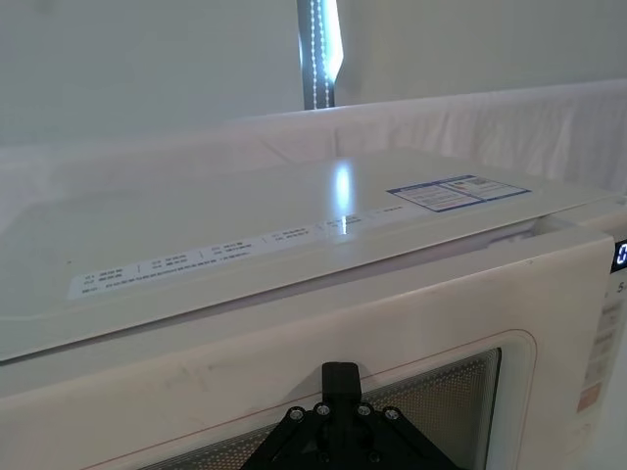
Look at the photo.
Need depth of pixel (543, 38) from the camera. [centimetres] 90.8
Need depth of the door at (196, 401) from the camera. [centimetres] 16.5
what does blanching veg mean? Brief boil, then ice water
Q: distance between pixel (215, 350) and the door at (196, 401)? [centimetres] 2.5
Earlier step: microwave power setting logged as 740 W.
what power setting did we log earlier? The logged power setting was 740 W.
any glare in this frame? Yes, there's a bright bluish-white reflection on the glossy top of the appliance.
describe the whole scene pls A white microwave fills most of the view, with printed labels on its top and a dark mesh window in front. A black gripper reaches in from the bottom edge. Behind it are white fabric and pale blinds with a narrow bright gap between them.
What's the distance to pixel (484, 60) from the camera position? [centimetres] 85.9
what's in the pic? A close-up of a white microwave seen from above its front edge, with a black gripper at the bottom of the frame.
